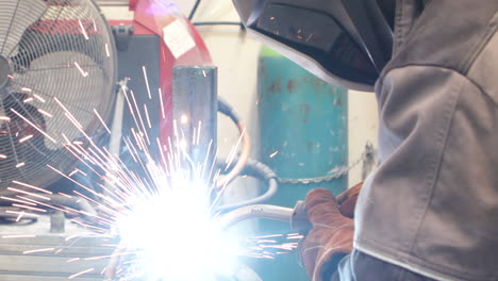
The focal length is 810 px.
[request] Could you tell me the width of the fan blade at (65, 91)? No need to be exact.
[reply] 0.2 m
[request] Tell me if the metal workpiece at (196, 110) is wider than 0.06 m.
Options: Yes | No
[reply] Yes
